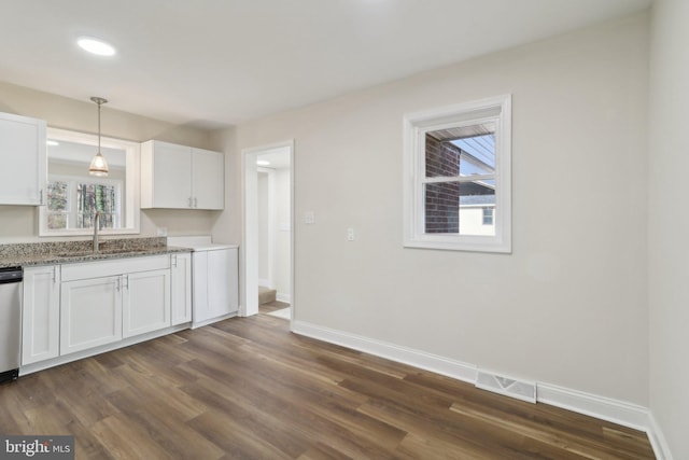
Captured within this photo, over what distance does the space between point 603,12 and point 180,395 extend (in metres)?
3.76

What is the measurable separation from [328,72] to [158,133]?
2.61m

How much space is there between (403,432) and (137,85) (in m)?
3.62

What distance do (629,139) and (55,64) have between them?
4.22m

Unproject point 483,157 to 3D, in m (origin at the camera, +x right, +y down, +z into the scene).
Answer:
(1.12, -0.58, 2.71)

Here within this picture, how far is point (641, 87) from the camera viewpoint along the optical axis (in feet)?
6.72

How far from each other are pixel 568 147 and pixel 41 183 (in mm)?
4396

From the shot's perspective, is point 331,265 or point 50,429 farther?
point 331,265

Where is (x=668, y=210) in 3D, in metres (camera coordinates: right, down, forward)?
(1.62, -0.10, 1.69)

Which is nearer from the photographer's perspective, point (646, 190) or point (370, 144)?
point (646, 190)

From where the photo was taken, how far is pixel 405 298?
3014 mm

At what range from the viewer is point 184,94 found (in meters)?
3.37

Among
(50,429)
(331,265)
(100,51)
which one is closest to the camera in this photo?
(50,429)

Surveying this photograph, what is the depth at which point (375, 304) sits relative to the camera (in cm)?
321

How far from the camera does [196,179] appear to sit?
4.35m

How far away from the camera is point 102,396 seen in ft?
7.89

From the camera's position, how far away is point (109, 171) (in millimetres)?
3891

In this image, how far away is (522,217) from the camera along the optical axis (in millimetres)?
2438

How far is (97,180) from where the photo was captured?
12.5 ft

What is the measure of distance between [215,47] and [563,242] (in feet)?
9.34

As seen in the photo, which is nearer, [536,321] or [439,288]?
[536,321]

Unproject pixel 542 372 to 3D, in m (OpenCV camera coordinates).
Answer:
(1.40, 1.00, 2.37)

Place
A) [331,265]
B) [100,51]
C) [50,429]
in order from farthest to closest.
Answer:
[331,265] → [100,51] → [50,429]
